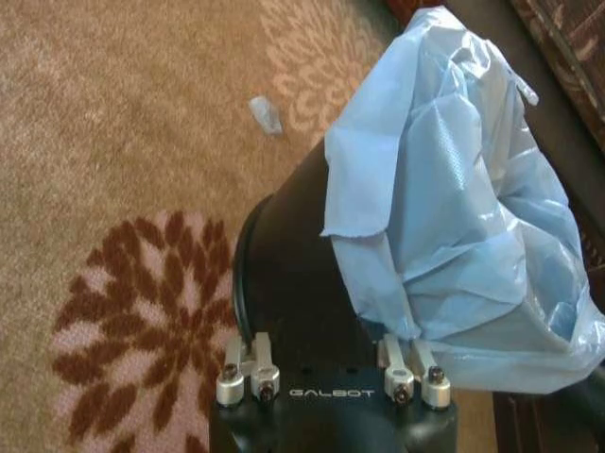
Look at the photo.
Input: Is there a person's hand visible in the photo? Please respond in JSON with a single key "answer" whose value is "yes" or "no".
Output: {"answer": "no"}
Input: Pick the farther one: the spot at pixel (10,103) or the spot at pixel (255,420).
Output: the spot at pixel (10,103)
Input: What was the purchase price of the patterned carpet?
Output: The purchase price of the carpet cannot be determined from the photo.
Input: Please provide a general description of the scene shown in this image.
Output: A black bin fitted with a pale blue plastic liner is tilted above a tan carpet decorated with floral motifs. A small, pale, crumpled item lies on the carpet nearby. Metallic gripper parts and a black panel bearing the word "GALBOT" appear at the bottom edge.
